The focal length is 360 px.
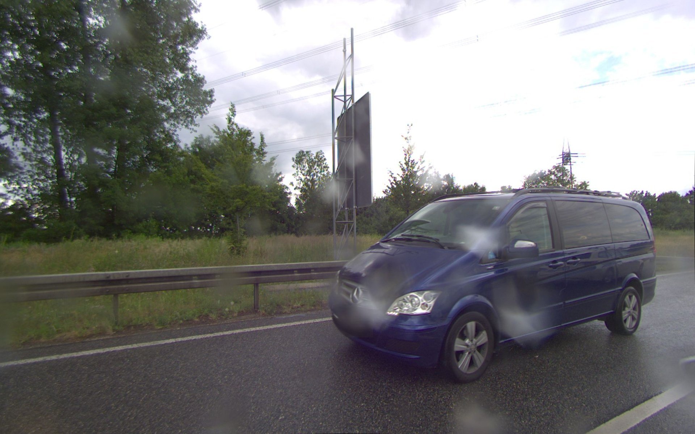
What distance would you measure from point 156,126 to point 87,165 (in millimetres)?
5453

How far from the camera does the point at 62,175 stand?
2254cm

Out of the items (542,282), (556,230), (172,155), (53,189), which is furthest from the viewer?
(172,155)

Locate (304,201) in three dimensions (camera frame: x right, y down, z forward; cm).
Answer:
(-463, -173, 3648)

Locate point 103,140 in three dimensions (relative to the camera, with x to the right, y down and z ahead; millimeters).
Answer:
(-16252, -4997, 23511)

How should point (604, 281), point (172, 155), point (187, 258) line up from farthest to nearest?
point (172, 155)
point (187, 258)
point (604, 281)

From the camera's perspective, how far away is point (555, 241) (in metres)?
4.27

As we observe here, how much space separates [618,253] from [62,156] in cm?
2955

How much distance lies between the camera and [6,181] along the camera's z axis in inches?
880

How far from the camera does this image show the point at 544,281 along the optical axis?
399 cm

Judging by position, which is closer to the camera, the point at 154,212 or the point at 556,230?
the point at 556,230

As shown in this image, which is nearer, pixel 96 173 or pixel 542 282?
pixel 542 282

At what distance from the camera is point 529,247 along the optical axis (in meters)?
4.03

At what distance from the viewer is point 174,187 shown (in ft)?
96.7

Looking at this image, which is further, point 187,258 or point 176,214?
point 176,214

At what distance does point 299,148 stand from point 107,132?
768 inches

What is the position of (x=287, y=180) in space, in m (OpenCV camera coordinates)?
(-6.64, -4.00, 38.01)

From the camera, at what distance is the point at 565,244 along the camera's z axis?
4.17 m

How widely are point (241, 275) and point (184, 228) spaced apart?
28.4 meters

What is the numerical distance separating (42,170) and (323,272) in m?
28.3

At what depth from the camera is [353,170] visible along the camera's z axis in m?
8.72

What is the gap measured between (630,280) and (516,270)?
2.36 m

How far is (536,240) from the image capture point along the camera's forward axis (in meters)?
4.14
